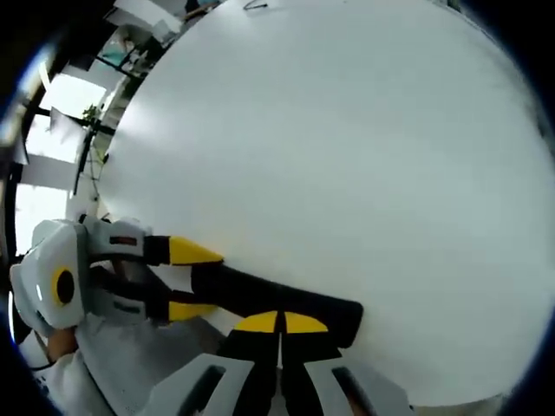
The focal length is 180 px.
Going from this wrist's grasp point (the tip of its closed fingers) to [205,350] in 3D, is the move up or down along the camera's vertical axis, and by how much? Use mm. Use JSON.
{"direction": "down", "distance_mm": 90}

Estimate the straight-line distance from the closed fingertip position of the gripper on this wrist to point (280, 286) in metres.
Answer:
0.01

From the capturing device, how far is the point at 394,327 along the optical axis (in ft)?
0.34

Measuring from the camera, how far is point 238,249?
158mm

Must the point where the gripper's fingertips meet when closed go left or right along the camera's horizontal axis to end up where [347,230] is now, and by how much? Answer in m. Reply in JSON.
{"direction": "right", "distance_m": 0.039}

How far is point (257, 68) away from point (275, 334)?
27.2 centimetres

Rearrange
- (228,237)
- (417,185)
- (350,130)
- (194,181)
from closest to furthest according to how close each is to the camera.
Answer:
(417,185) < (350,130) < (228,237) < (194,181)

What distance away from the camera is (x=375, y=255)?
0.386ft

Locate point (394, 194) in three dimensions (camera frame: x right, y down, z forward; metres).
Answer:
(0.085, -0.022, 0.115)

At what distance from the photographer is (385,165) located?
11.8cm

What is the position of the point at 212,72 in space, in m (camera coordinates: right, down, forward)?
(-0.107, -0.245, 0.207)

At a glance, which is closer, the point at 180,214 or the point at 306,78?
the point at 306,78

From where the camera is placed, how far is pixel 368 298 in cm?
11.6

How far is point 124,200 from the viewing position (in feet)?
0.88

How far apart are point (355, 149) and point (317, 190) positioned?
4.6cm

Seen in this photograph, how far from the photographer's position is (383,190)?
11.8 centimetres

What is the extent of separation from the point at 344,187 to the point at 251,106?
0.437ft

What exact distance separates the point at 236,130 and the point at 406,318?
9.18 inches

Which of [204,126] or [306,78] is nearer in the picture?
[306,78]

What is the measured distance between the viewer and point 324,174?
13.5 cm

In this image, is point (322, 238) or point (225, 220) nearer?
point (322, 238)

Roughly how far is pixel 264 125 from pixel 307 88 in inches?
2.33

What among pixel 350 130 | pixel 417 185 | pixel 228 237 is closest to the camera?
pixel 417 185

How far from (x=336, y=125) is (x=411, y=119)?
2.83 inches

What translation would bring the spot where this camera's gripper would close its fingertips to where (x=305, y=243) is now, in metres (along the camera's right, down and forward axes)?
(0.009, -0.040, 0.009)

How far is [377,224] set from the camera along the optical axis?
118mm

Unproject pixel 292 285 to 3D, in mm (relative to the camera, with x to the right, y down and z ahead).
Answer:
(11, 48, 137)
